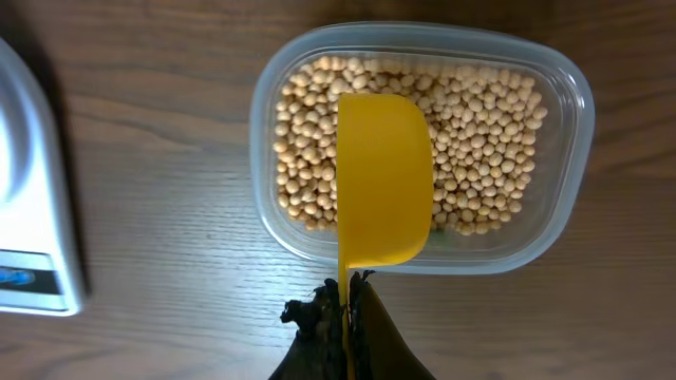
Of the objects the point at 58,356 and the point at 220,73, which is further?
the point at 58,356

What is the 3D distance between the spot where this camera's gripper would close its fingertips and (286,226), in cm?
9.0

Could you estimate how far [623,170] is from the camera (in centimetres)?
23.8

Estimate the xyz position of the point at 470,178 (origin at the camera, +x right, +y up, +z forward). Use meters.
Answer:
(0.076, 0.005, 0.191)

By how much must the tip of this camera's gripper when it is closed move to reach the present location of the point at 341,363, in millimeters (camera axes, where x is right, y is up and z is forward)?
(1, 3, -34)

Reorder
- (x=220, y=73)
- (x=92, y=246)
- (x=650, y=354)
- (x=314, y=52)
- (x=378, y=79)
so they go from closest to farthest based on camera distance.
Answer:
(x=314, y=52) → (x=378, y=79) → (x=220, y=73) → (x=92, y=246) → (x=650, y=354)

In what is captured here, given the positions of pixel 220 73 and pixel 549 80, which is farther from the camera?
pixel 220 73

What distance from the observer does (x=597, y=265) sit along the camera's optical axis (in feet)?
0.858

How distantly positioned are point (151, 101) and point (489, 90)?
8.26 inches

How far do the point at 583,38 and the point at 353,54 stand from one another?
0.514ft

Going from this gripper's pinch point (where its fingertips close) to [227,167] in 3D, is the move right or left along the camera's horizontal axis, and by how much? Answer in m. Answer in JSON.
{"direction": "left", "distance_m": 0.076}

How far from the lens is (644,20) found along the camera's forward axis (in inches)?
8.25

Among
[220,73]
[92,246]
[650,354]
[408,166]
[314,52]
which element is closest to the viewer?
[408,166]

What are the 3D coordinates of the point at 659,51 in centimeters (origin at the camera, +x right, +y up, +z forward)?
(20.5, 8.7, 21.5)

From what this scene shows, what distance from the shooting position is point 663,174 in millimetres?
239

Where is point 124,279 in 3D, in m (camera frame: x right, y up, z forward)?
(-0.168, -0.073, 0.272)

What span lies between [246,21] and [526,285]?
0.279 m

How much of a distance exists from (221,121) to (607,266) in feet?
1.010

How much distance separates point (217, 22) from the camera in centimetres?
21.3

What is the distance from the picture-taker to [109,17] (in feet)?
0.699

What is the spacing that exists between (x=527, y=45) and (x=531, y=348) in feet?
0.832

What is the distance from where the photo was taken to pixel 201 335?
0.943ft

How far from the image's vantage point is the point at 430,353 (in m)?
0.290

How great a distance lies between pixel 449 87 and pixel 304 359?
15.8cm

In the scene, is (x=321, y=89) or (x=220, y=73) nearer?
(x=321, y=89)

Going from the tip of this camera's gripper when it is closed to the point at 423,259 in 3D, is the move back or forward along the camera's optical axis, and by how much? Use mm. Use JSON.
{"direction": "forward", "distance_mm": 91}

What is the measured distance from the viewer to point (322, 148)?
181 millimetres
